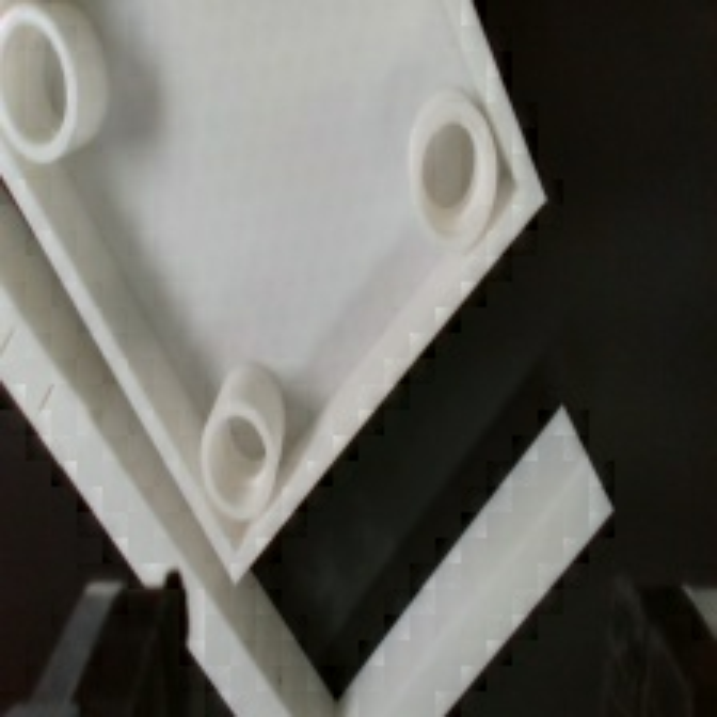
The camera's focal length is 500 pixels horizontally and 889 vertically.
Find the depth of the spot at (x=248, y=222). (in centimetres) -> 22.6
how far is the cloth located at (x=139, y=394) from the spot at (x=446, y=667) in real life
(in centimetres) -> cloth not visible
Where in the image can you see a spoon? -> not in view
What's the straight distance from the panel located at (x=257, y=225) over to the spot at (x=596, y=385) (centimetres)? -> 16.5
